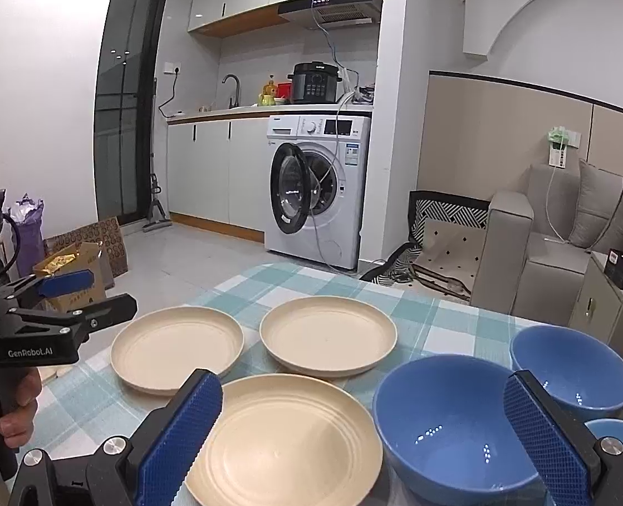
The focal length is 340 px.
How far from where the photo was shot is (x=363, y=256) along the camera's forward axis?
1854 millimetres

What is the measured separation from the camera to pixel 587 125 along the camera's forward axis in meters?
1.387

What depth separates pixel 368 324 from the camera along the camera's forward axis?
0.528 meters

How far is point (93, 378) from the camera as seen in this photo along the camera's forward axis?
0.374 metres

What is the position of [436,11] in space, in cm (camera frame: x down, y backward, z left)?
(-157.1, -166.7, -71.8)

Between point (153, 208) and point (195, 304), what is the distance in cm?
236.7

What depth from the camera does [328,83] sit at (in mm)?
1807

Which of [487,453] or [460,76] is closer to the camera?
[487,453]

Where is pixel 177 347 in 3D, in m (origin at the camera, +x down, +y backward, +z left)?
(0.132, -0.455, 0.198)

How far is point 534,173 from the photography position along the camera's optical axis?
1562 mm

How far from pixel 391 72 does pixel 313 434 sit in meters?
1.638

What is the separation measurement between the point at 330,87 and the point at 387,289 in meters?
1.571

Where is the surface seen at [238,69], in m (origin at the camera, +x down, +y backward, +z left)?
(-1.614, -2.665, 0.693)

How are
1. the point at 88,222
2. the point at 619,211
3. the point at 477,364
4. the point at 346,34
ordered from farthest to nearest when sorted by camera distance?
1. the point at 346,34
2. the point at 88,222
3. the point at 619,211
4. the point at 477,364

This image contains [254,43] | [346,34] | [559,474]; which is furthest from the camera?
[254,43]

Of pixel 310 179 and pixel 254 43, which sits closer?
pixel 310 179

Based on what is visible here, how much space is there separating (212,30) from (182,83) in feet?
1.758

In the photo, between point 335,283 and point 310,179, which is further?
point 310,179

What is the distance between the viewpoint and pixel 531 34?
143.4 centimetres

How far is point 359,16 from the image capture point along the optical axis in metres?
1.893

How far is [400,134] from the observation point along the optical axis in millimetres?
1648

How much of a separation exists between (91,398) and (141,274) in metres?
1.631

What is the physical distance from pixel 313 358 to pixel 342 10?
219.0 centimetres
